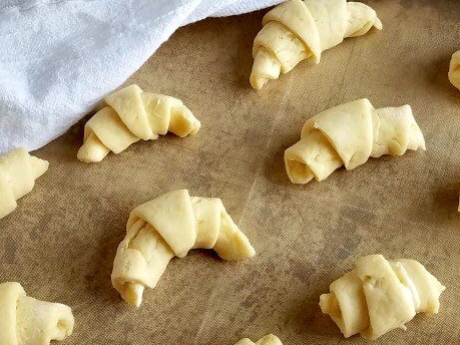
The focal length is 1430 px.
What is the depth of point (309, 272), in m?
0.81
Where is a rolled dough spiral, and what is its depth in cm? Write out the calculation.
Position in the image: (350, 139)
Opposite edges: (284, 159), (415, 120)
Size in the image = √((415 - 284)² + (159 - 120)²) = 137 px
Real size ≈ 8.0 cm
Distance from the camera = focal length × real size / size in the image = 1430 × 8.0 / 137 = 83.5 cm
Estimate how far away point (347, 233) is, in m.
0.82
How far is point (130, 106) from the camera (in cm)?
82.9
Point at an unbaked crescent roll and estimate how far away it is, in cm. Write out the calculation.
Position in the image: (172, 239)
Opposite edges: (113, 267), (227, 214)
Size in the image = √((227 - 113)² + (267 - 214)²) = 126 px
Real size ≈ 7.0 cm
Distance from the camera = focal length × real size / size in the image = 1430 × 7.0 / 126 = 79.4 cm
